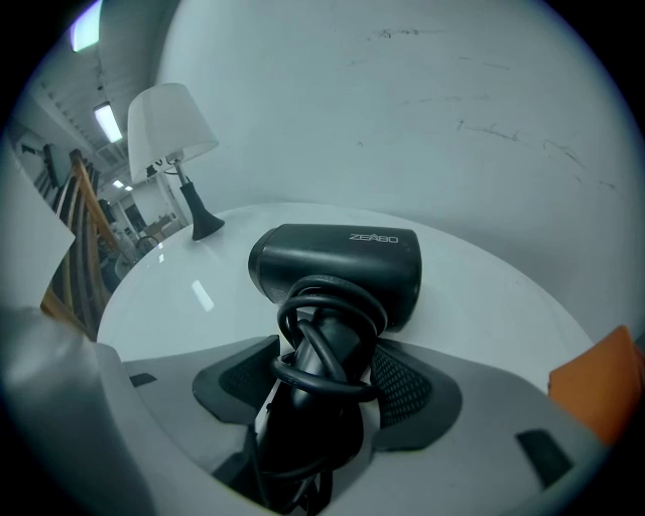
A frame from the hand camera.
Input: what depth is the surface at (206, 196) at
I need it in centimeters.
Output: 85.2 centimeters
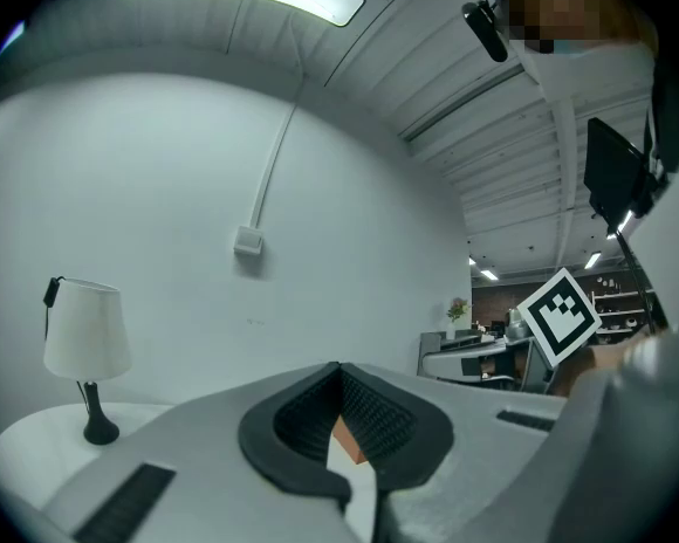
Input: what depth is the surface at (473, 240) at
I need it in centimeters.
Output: 309.6 centimeters
